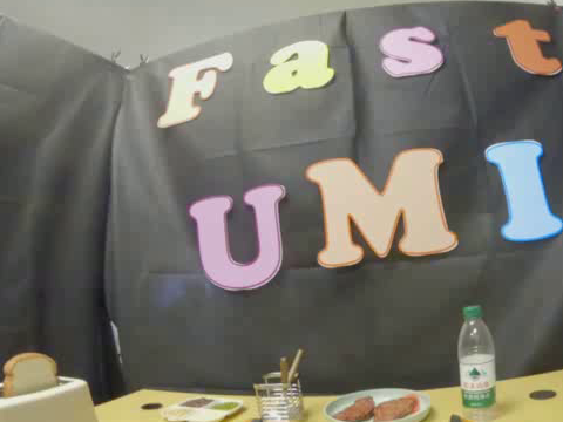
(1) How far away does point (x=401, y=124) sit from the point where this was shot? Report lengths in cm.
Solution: Maybe 106 cm.
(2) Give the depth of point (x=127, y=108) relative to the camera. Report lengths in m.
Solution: Approximately 1.49 m.
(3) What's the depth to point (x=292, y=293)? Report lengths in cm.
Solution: 104 cm.
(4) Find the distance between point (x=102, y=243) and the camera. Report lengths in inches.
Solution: Somewhere near 51 in.
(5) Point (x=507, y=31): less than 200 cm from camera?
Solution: Yes
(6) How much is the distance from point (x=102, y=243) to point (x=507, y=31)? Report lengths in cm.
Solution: Estimated: 163 cm.
